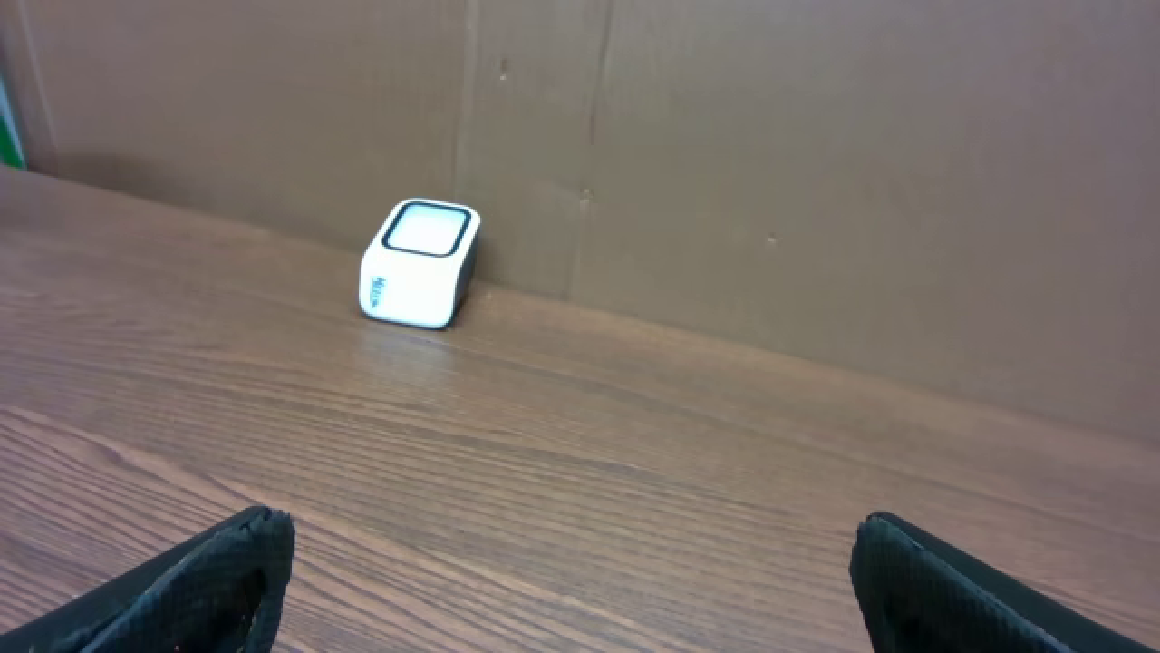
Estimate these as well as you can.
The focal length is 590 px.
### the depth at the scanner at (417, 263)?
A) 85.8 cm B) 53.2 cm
B

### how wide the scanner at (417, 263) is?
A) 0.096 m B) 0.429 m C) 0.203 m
A

